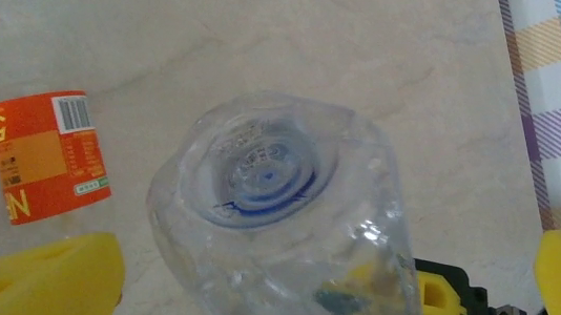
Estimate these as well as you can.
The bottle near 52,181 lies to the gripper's left.
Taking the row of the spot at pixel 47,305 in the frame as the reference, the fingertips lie above it.
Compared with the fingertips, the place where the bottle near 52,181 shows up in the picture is higher.
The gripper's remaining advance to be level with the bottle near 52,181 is 13 cm.
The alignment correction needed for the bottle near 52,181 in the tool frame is 17 cm to the left and 8 cm down.
